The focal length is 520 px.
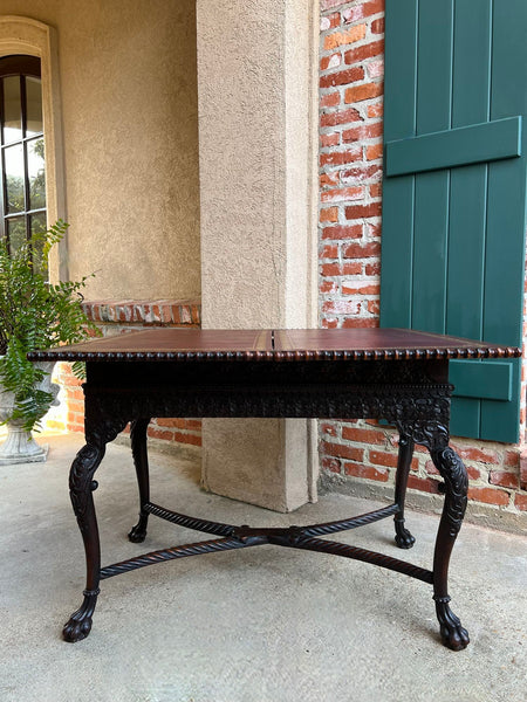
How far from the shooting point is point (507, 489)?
6.90 feet

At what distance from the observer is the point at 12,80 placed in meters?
4.61

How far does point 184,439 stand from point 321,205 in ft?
5.37

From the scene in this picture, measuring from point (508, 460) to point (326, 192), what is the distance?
142 cm

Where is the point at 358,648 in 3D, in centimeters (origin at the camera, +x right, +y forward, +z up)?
(26, 141, -81)

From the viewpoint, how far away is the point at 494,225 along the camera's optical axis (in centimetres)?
204

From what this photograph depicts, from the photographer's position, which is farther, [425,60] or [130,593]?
[425,60]

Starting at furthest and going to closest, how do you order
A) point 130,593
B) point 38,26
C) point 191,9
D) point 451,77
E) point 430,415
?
point 38,26, point 191,9, point 451,77, point 130,593, point 430,415

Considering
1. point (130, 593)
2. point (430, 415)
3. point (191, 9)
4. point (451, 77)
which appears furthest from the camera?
point (191, 9)

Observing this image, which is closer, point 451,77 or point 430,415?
point 430,415

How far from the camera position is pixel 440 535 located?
1.47 metres

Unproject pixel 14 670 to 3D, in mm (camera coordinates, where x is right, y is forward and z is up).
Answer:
(-639, 1337, -822)

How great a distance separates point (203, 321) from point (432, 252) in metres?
1.08

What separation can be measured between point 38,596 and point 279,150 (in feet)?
6.29

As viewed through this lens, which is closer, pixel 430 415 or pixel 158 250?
pixel 430 415

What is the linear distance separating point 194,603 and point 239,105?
2.01m

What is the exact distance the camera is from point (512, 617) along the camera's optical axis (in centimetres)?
156

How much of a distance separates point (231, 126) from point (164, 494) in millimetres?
1780

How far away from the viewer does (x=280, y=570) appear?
72.5 inches

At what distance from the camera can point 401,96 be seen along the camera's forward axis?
221cm

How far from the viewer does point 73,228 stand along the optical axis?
3939 millimetres

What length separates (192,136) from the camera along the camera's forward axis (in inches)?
123

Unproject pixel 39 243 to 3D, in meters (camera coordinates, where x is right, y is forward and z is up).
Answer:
(-1.92, 4.45, 0.92)
